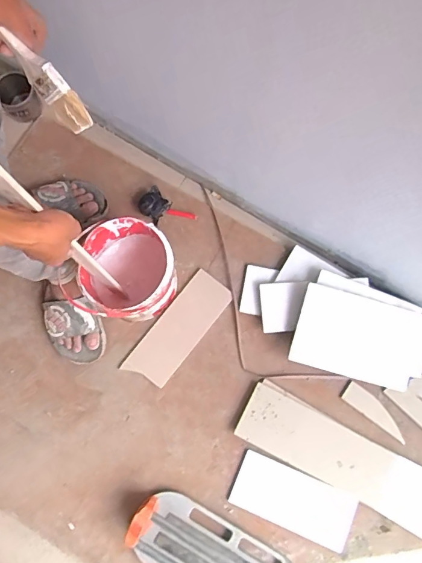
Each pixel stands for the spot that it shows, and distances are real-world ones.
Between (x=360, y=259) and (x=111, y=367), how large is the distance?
1.968 feet

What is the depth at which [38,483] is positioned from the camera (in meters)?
0.903

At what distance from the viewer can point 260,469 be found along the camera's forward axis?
89.8 cm

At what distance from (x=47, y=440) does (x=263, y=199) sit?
0.696 meters

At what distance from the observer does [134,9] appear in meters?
0.645

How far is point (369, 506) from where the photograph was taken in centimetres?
88.0

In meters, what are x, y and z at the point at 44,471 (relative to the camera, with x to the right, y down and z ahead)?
(-0.350, 0.401, 0.908)

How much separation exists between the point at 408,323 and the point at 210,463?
51.9 centimetres

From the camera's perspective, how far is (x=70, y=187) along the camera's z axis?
3.350 ft

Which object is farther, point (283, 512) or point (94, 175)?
point (94, 175)

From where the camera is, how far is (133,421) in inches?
36.83

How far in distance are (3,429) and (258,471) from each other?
55.2 cm

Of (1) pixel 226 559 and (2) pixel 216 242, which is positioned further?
(2) pixel 216 242

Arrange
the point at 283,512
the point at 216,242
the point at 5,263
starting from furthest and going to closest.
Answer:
the point at 216,242 > the point at 283,512 > the point at 5,263

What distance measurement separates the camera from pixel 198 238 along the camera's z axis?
1028mm

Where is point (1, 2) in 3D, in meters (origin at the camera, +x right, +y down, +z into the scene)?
(-0.237, -0.315, 0.487)

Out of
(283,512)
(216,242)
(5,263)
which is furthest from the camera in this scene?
(216,242)

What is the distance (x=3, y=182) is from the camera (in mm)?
448

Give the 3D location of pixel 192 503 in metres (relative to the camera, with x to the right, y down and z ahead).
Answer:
(-0.039, 0.457, 0.889)

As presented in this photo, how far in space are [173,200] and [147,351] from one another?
366 mm

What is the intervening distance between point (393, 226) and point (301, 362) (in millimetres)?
338

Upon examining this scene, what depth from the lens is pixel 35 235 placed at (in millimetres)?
480
